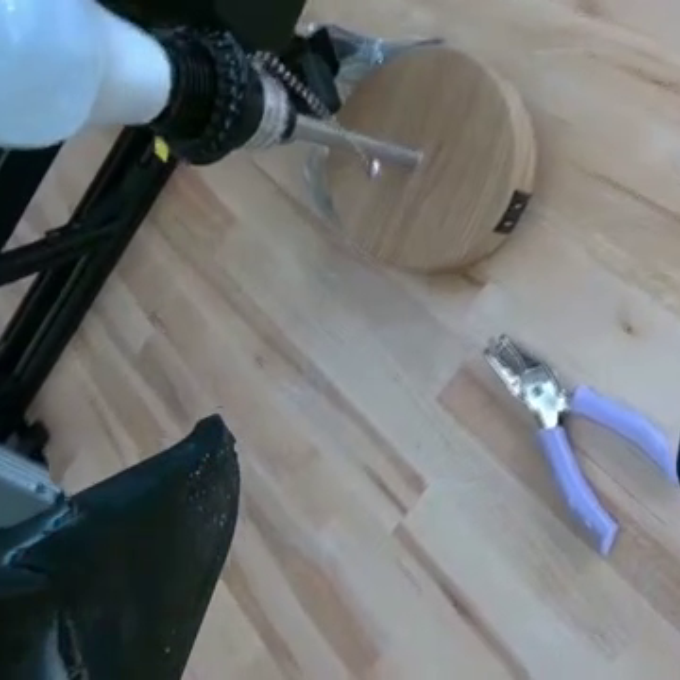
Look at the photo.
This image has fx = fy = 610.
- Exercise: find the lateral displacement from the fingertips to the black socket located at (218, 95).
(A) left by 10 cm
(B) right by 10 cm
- A
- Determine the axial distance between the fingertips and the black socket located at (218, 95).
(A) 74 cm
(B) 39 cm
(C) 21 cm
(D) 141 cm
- C
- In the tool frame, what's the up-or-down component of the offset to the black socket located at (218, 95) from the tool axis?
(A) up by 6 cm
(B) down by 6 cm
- A
